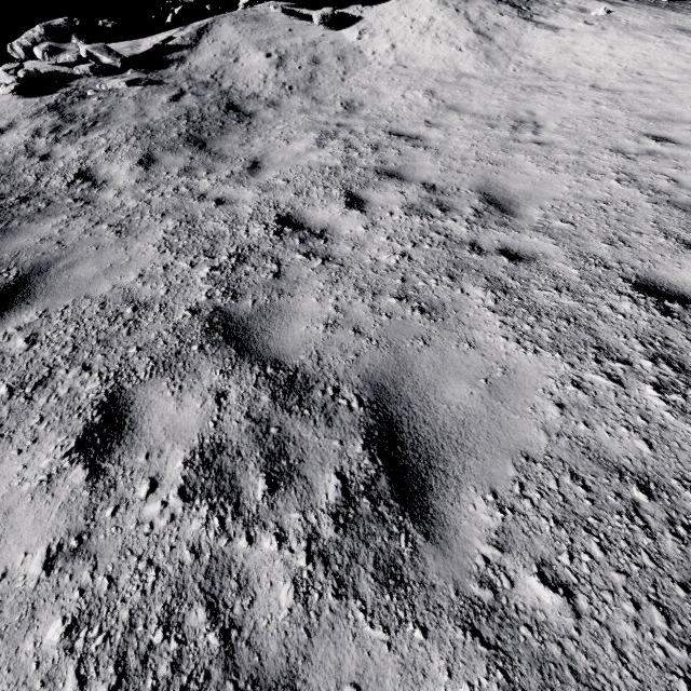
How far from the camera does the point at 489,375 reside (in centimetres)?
263

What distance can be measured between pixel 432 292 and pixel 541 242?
5.42 feet

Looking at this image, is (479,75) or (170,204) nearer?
(170,204)

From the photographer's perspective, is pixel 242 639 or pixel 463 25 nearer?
pixel 242 639

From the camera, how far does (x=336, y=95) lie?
9375 mm

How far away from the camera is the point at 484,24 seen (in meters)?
12.5

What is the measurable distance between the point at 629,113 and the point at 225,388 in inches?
381

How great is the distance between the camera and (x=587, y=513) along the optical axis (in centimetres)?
188

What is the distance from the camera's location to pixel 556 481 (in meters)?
2.02

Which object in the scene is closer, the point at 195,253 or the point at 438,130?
the point at 195,253

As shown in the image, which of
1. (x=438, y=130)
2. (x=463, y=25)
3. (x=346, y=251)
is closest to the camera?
(x=346, y=251)

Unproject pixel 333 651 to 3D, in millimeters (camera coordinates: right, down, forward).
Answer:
(-53, 1315, 1484)

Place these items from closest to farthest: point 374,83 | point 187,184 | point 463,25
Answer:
point 187,184, point 374,83, point 463,25

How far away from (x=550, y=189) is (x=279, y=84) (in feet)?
27.2

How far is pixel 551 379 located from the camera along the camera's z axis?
2.58 metres

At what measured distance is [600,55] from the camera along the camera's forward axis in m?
10.2

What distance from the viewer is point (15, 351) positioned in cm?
290

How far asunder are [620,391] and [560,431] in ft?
2.12

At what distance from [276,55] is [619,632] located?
1418cm

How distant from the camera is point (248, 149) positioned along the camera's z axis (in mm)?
6844

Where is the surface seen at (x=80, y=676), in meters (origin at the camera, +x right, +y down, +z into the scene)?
(-1.10, 1.38, 1.44)

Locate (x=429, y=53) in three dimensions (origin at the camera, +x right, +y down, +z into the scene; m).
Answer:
(2.70, -9.44, 11.16)

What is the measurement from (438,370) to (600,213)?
3.62m
